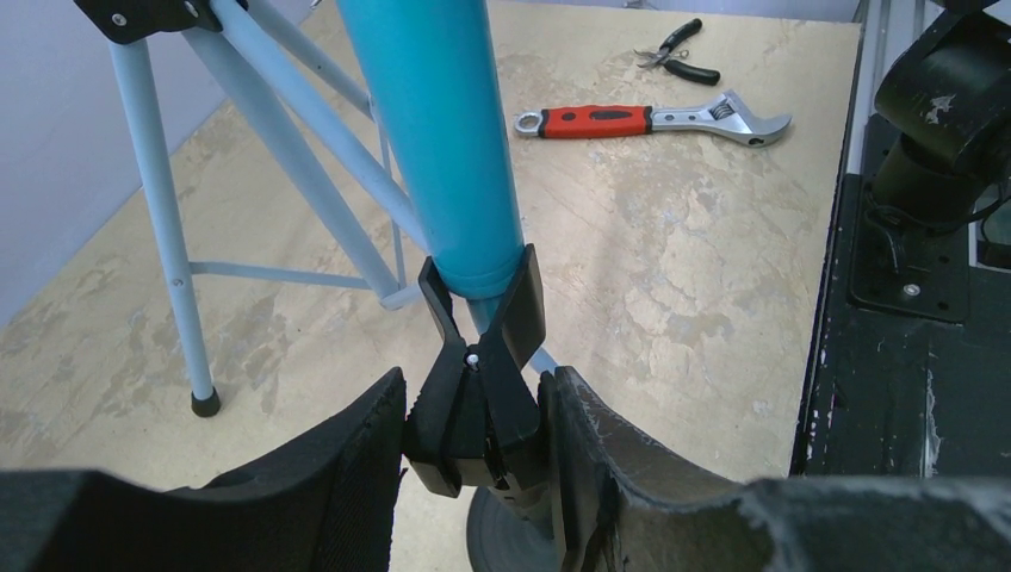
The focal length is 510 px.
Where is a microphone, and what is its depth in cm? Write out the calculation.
Position in the image: (436, 131)
Edge pixels: (396, 156), (503, 116)
Size in pixels = √((503 − 396)² + (156 − 116)²) = 114 px
Actual size ≈ 2.8 cm
Depth = focal length × actual size ÷ size in pixels = 510 × 2.8 ÷ 114 = 12.5 cm
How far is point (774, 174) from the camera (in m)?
0.440
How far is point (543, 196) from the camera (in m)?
0.473
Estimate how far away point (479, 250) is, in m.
0.146
